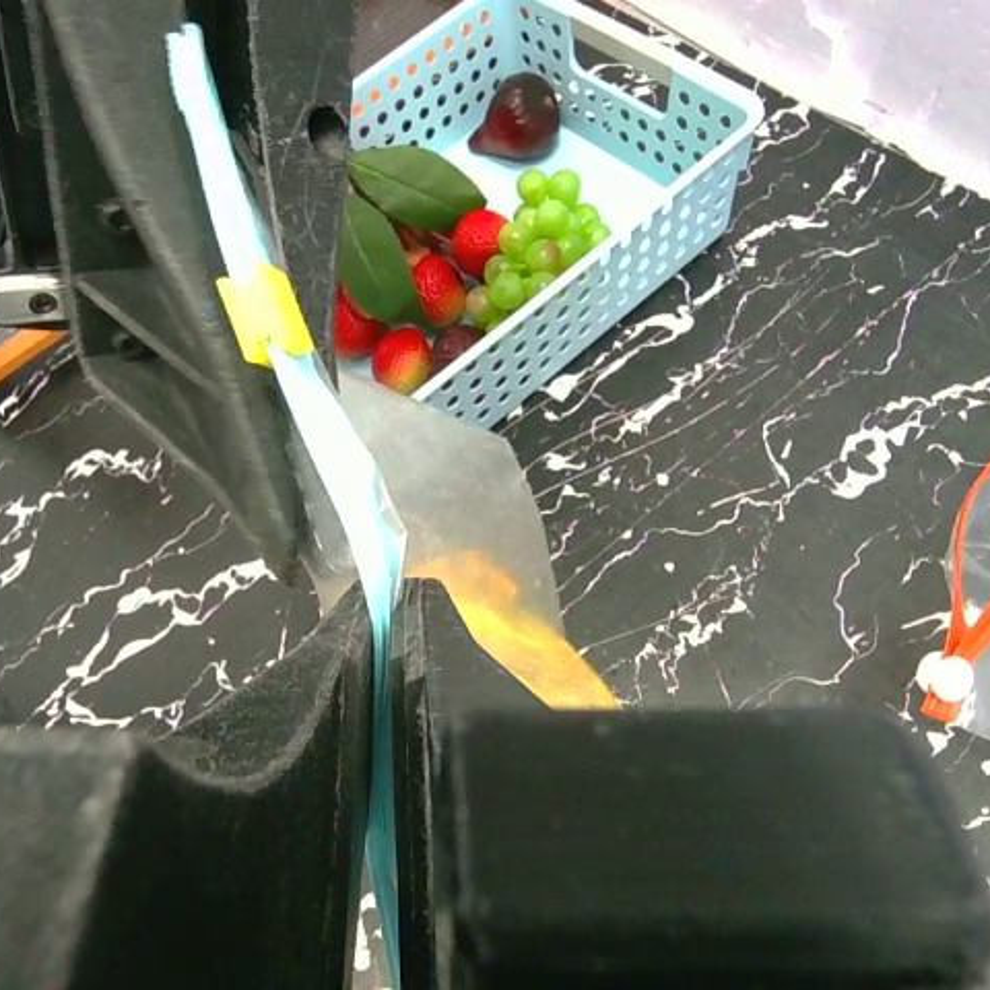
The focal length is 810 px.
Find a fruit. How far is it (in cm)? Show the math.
Pixel: (522, 122)
Edge pixels: (504, 157), (545, 79)
Span in pixels = √((545 − 504)² + (157 − 79)²) = 88 px
Actual span ≈ 5.3 cm
Distance = focal length × actual span / span in pixels = 810 × 5.3 / 88 = 48.8 cm
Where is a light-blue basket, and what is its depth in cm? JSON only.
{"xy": [654, 221], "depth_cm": 40.8}
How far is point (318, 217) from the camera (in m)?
0.148
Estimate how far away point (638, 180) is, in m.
0.509
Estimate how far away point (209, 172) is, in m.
0.132
